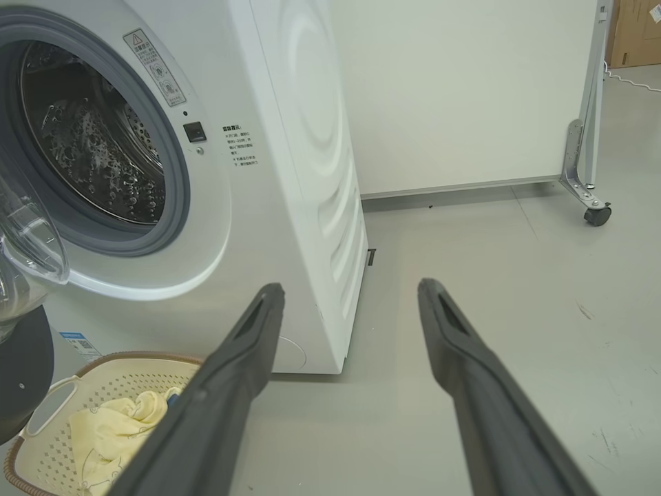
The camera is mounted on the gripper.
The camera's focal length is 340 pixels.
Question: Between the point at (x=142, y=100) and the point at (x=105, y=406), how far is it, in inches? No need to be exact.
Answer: 19

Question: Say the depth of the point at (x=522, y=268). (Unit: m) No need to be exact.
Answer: 0.75

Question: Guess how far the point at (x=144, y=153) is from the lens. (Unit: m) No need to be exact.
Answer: 0.51

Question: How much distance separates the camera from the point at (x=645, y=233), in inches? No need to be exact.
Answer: 29

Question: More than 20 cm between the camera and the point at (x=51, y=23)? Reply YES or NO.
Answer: YES.

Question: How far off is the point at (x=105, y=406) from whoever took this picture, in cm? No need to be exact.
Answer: 58

